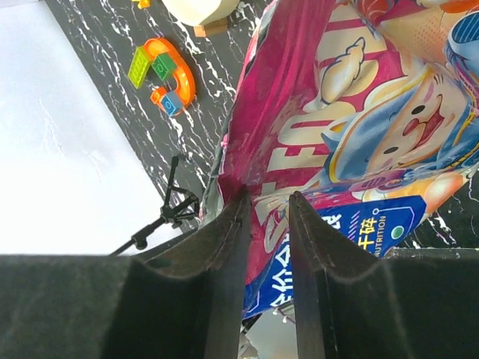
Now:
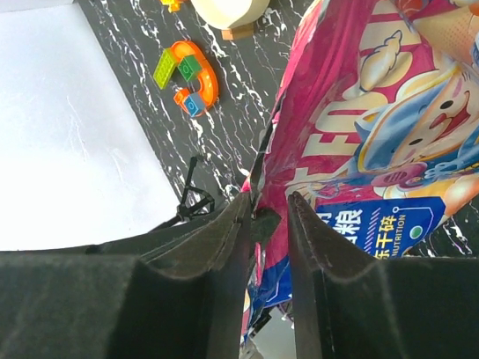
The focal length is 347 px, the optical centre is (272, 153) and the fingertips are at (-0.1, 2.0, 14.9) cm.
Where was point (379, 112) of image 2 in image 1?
[347, 121]
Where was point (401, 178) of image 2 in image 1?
[379, 182]
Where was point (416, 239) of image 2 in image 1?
[398, 239]
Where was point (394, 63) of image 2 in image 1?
[359, 73]
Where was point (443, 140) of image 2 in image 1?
[421, 148]
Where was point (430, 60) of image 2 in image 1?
[398, 66]
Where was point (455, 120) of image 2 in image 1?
[429, 124]
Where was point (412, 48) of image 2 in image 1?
[377, 56]
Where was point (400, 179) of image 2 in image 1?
[378, 183]
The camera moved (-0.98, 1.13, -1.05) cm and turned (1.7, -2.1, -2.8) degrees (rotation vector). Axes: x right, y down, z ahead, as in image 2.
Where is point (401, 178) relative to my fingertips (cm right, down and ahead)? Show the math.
Match in image 1: (379, 182)
Lens distortion: small
Without the rotation = (379, 182) rotated by (-1.7, 2.1, 2.8) degrees = (392, 198)
Shift in y = 198 - 178 = 20 px
Pixels from centre = 198 - 153 = 45 px
Depth = (focal length * move down - pixels from centre * move ahead) / shift = (347 * 1.13 - 45 * (-1.05)) / 20 = (392.11 - (-47.25)) / 20 = 439.36 / 20 = 22.0 cm
Right of the camera = (x - centre x) * depth / focal length = (401 - 272) * 22.0 / 347 = 8.2 cm
Down from the camera = (y - centre y) * depth / focal length = (178 - 153) * 22.0 / 347 = 1.6 cm
Offset = (right, down, depth) - fingertips = (8.2, 1.6, 22.0) - (-0.1, 2.0, 14.9) = (8.3, -0.4, 7.1) cm
Between the fingers? no
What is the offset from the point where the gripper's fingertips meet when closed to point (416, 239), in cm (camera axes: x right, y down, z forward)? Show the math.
Match in image 1: (398, 239)
Lens distortion: small
Without the rotation = (398, 239) rotated by (-1.7, 2.1, 2.8) degrees = (409, 258)
Shift in y = 258 - 239 = 19 px
Pixels from centre = 258 - 153 = 105 px
Depth = (focal length * move down - pixels from centre * move ahead) / shift = (347 * 1.13 - 105 * (-1.05)) / 19 = (392.11 - (-110.25)) / 19 = 502.36 / 19 = 26.4 cm
Right of the camera ~ 11.1 cm
Down from the camera ~ 6.6 cm
Offset = (right, down, depth) - fingertips = (11.1, 6.6, 26.4) - (-0.1, 2.0, 14.9) = (11.2, 4.6, 11.5) cm
Between the fingers? no
